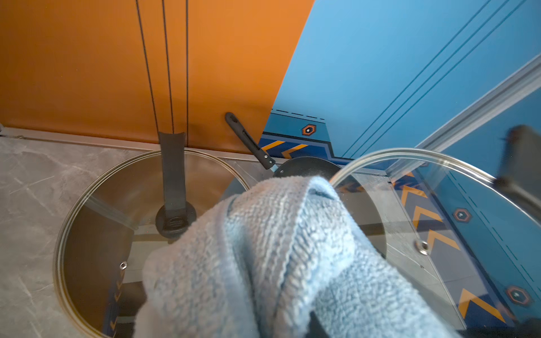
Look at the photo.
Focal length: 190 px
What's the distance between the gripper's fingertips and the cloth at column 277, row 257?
About 35mm.
